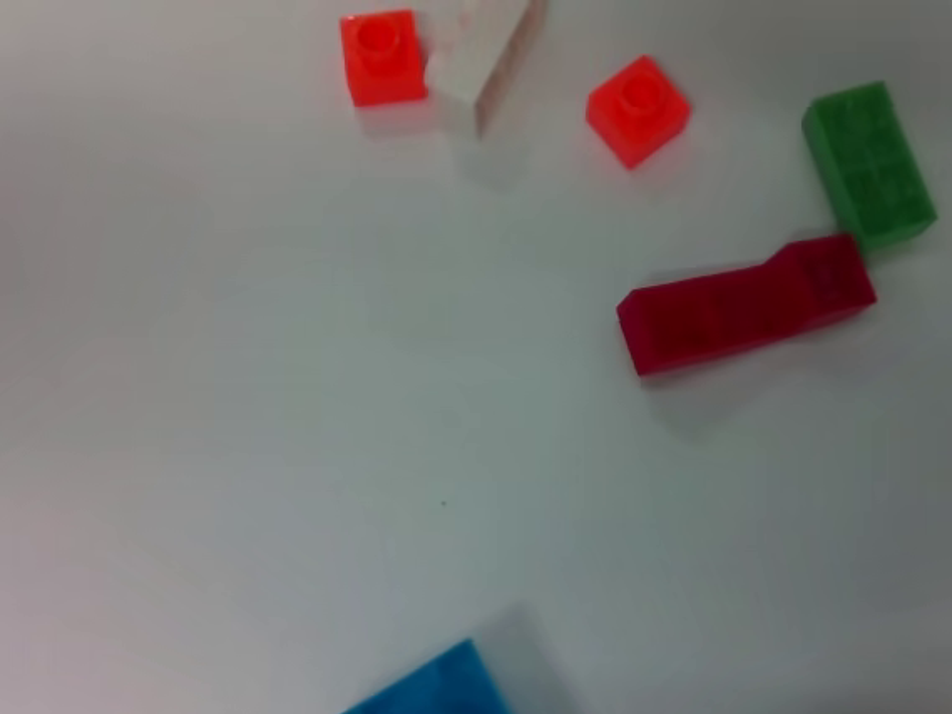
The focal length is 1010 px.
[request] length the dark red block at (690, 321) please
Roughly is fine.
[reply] 5cm
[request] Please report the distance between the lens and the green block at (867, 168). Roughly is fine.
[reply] 20cm
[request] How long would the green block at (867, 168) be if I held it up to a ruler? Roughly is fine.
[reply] 3cm
